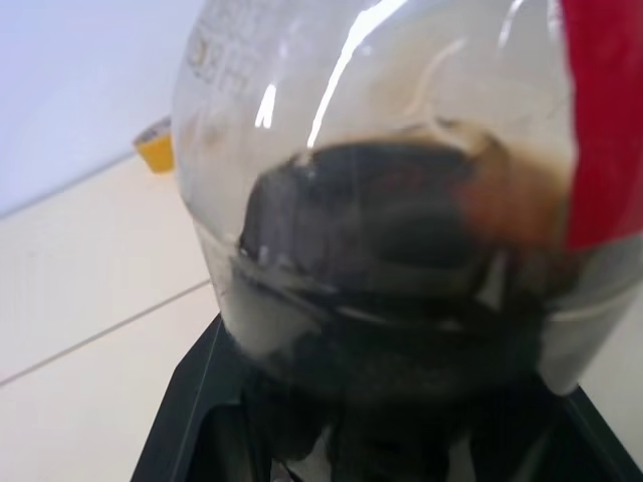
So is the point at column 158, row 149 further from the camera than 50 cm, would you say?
no

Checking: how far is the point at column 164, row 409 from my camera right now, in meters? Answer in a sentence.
The camera is separated from the point at column 164, row 409 by 0.069 m.

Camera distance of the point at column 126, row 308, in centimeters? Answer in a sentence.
From the viewpoint of this photo, the point at column 126, row 308 is 26.5 cm away.

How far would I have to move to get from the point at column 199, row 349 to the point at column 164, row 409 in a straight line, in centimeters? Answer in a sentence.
A straight line from the point at column 199, row 349 to the point at column 164, row 409 would be 1.2 cm long.

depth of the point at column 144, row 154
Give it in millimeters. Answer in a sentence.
Relative to the camera, the point at column 144, row 154 sits at a depth of 408 mm.

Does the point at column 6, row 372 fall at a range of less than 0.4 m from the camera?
yes

